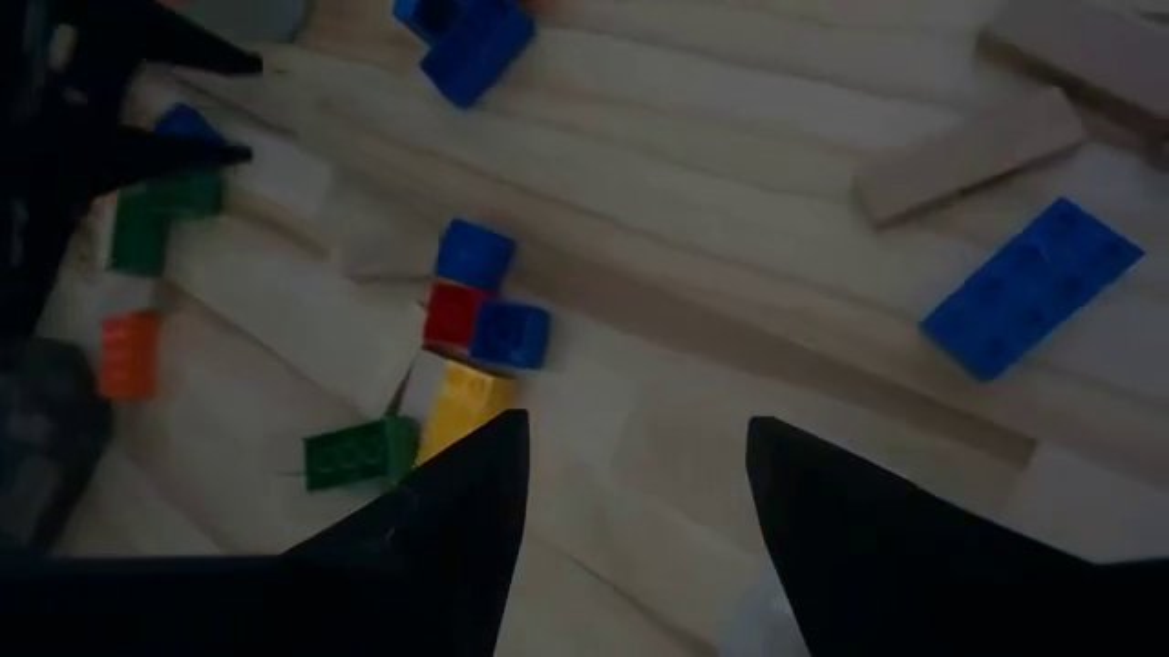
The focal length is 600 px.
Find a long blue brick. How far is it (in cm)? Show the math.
Pixel: (1032, 289)
Opposite edges: (998, 252), (1060, 322)
Size in the image = √((1060 − 998)² + (322 − 252)²) = 94 px
Actual size ≈ 3.2 cm
Depth = focal length × actual size ÷ size in the image = 600 × 3.2 ÷ 94 = 20.4 cm
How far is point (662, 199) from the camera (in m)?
0.300
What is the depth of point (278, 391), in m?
0.399
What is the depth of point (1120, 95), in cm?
21.6
